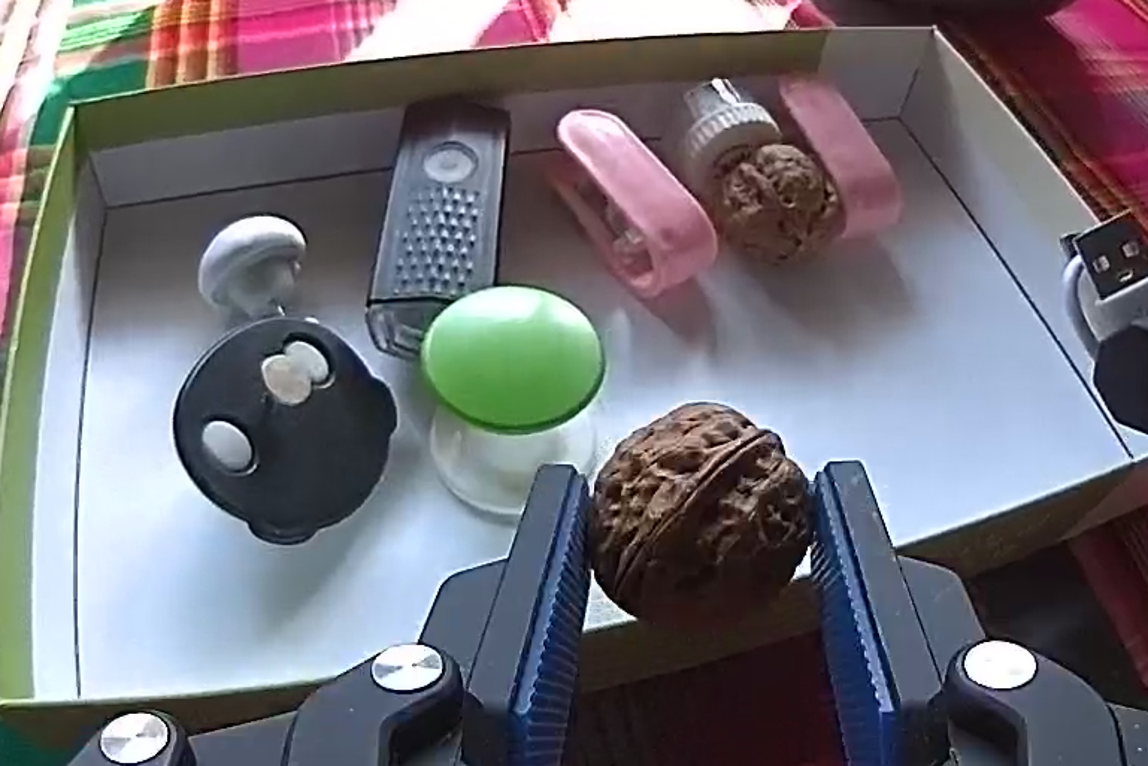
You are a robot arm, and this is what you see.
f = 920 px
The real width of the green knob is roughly 32 mm.
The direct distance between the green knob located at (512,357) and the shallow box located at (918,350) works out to 106 mm.
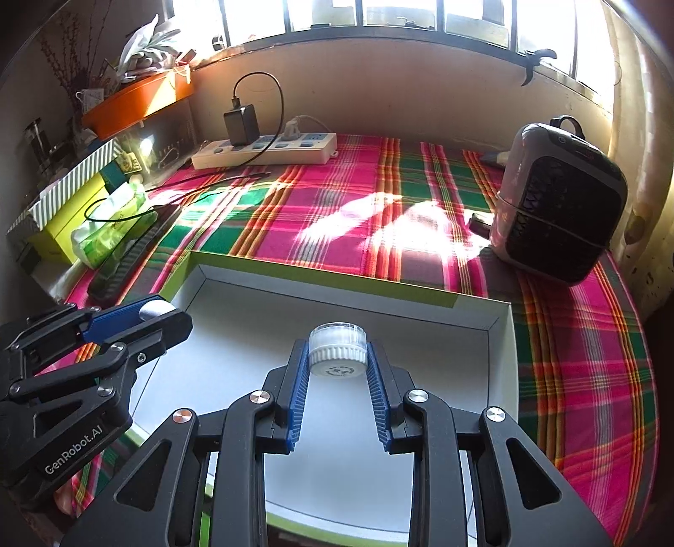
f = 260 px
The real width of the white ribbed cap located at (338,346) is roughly 25 mm.
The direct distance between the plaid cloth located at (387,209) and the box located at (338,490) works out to 248 mm.
